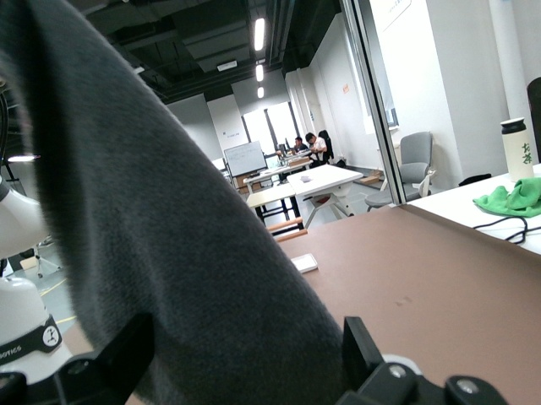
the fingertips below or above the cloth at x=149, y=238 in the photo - below
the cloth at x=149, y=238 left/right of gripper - left
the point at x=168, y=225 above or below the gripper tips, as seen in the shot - above
